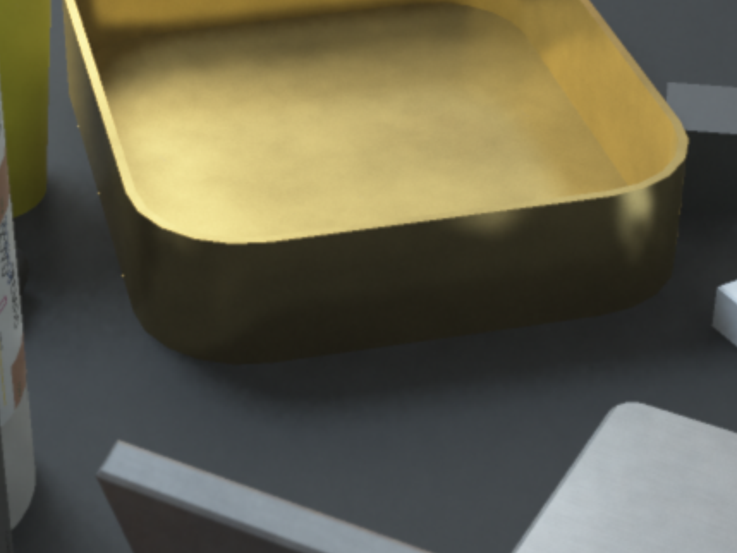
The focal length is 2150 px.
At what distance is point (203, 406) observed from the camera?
70.0 centimetres

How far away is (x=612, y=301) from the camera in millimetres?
744

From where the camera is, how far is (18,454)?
64.2cm

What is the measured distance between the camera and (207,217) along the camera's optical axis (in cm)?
78.8

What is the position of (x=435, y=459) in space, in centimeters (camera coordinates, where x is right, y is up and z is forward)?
(2.1, -5.8, 68.0)

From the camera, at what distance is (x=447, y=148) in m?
0.83

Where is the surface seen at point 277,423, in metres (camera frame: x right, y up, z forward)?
(-0.029, -0.047, 0.694)

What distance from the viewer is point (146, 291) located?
0.72 metres

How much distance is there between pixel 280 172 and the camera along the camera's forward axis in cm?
81.4

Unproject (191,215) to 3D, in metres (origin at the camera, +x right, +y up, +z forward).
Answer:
(-0.065, 0.022, 0.788)

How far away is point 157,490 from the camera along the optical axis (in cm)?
37.4

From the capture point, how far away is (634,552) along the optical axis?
0.63m
